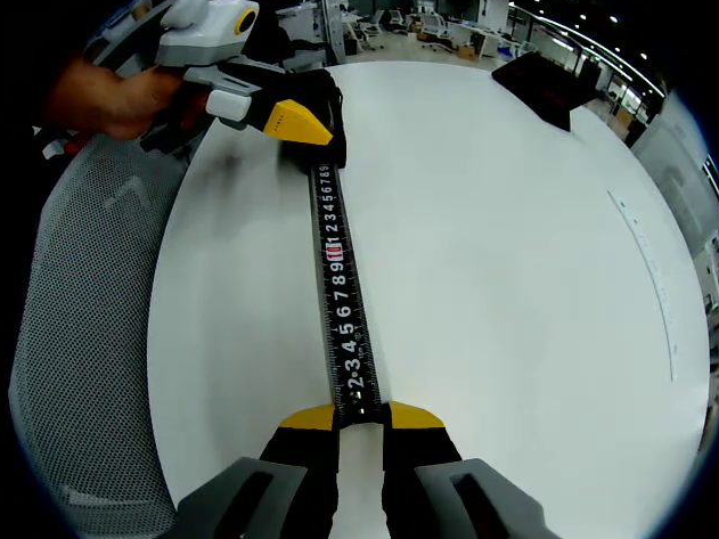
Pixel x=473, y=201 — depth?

177 mm

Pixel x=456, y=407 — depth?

116 mm

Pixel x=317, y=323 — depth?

145 mm

